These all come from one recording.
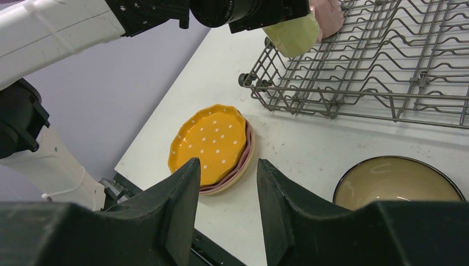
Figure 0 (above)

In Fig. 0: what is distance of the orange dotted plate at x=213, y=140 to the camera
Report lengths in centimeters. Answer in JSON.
{"answer_cm": 51.6}

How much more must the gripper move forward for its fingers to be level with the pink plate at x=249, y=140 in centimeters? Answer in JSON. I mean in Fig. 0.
{"answer_cm": 20.7}

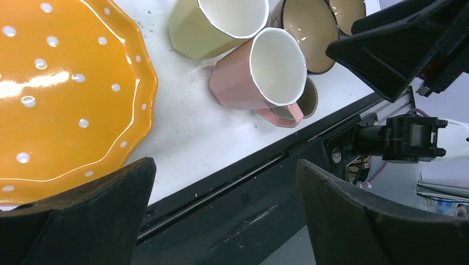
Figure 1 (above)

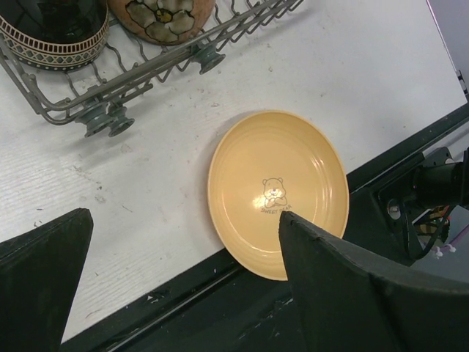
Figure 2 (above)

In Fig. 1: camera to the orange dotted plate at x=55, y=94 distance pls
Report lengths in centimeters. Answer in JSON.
{"answer_cm": 20.2}

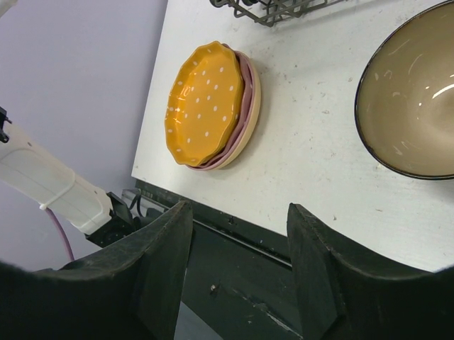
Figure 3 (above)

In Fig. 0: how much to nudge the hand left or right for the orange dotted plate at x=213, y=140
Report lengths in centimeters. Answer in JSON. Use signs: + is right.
{"right_cm": -3.8}

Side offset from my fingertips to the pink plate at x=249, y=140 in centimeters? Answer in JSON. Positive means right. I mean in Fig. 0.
{"right_cm": 3.6}

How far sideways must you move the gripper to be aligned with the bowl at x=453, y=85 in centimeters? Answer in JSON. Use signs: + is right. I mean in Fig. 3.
{"right_cm": 17.6}

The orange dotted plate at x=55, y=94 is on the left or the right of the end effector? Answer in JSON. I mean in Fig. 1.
{"answer": "left"}

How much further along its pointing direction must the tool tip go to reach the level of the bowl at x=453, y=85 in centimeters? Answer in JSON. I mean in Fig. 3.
{"answer_cm": 13.3}

